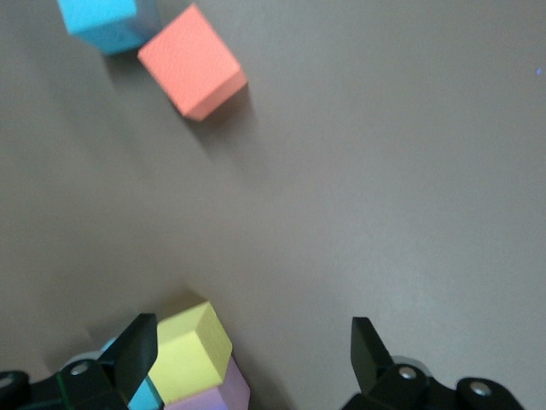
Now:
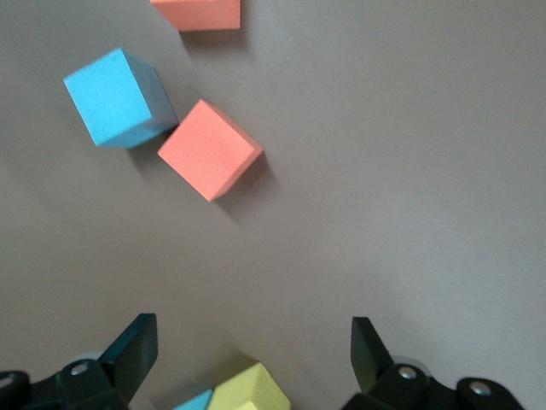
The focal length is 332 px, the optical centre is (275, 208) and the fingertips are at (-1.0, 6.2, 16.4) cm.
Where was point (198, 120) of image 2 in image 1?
[186, 25]
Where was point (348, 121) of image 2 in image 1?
[336, 68]
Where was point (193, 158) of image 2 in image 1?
[174, 64]
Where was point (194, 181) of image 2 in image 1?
[173, 87]
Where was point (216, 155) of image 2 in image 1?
[199, 65]
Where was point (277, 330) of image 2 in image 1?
[232, 269]
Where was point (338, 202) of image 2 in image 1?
[314, 149]
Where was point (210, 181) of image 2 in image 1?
[189, 91]
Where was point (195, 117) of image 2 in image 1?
[184, 21]
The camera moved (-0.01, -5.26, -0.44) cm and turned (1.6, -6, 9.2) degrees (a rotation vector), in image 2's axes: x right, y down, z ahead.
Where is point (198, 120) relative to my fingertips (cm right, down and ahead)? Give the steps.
Match in image 1: (186, 25)
Lens distortion: small
Corrected for the turn = (186, 25) rotated by (-1.6, 6, -9.2) degrees = (197, 55)
Shift in y = 55 - 120 = -65 px
Pixels from centre = 55 - 208 = -153 px
Depth = (focal length * move down - pixels from centre * move ahead) / shift = (332 * (-5.26) - (-153) * (-0.44)) / (-65) = (-1746.32 - 67.32) / (-65) = -1813.64 / (-65) = 27.9 cm
Right of the camera = (x - centre x) * depth / focal length = (198 - 275) * 27.9 / 332 = -6.5 cm
Down from the camera = (y - centre y) * depth / focal length = (120 - 208) * 27.9 / 332 = -7.4 cm
Offset = (right, down, depth) - fingertips = (-6.5, -7.4, 27.9) - (-1.0, 6.2, 16.4) = (-5.5, -13.6, 11.5) cm
Between the fingers? no
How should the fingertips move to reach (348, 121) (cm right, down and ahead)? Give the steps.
Match in image 1: (336, 68)
Lens distortion: small
Corrected for the turn = (336, 68) rotated by (-1.6, 6, -9.2) degrees = (349, 65)
Shift in y = 65 - 121 = -56 px
Pixels from centre = 65 - 208 = -143 px
Depth = (focal length * move down - pixels from centre * move ahead) / shift = (332 * (-5.26) - (-143) * (-0.44)) / (-56) = (-1746.32 - 62.92) / (-56) = -1809.24 / (-56) = 32.3 cm
Right of the camera = (x - centre x) * depth / focal length = (348 - 275) * 32.3 / 332 = 7.1 cm
Down from the camera = (y - centre y) * depth / focal length = (121 - 208) * 32.3 / 332 = -8.5 cm
Offset = (right, down, depth) - fingertips = (7.1, -8.5, 32.3) - (-1.0, 6.2, 16.4) = (8.1, -14.7, 15.9) cm
Between the fingers? no
